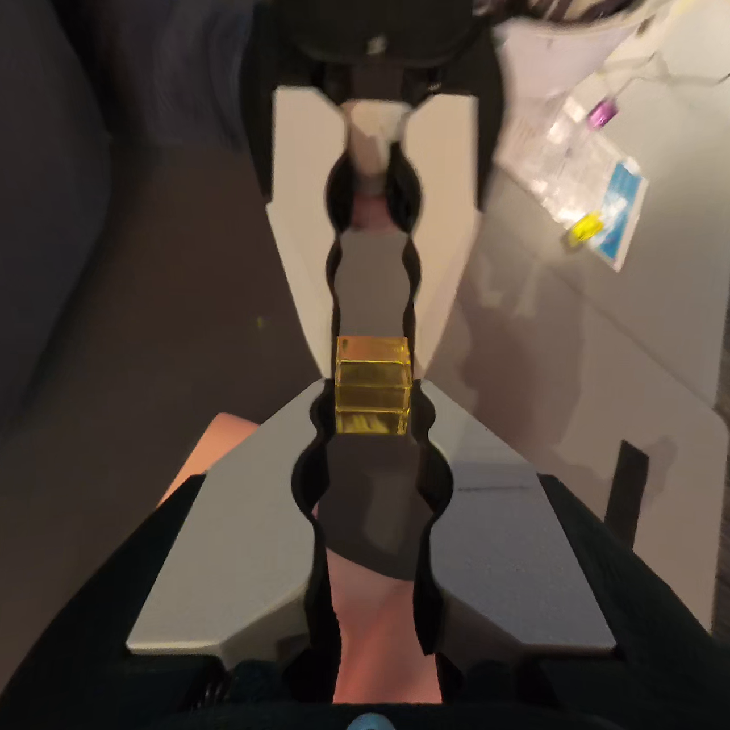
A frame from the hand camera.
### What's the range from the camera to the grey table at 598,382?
Looks like 54.3cm.

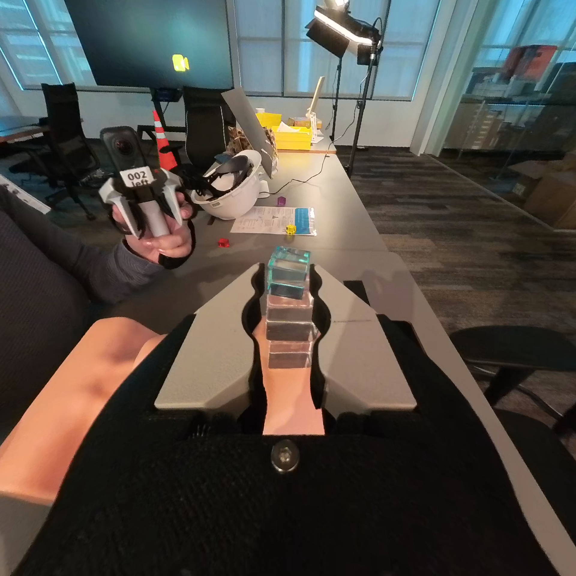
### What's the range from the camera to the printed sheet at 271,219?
Looks like 89.1cm.

